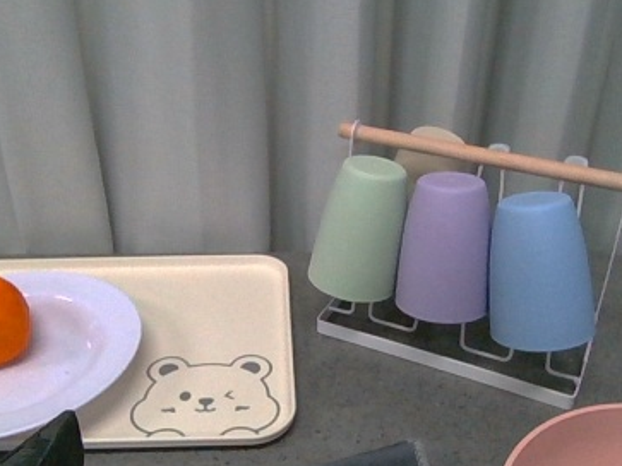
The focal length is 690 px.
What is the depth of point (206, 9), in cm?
62.4
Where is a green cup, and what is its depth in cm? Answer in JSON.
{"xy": [355, 254], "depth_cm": 56.9}
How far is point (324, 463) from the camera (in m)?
0.499
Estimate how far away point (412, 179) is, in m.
0.596
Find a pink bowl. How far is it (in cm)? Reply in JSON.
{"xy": [588, 451], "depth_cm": 40.7}
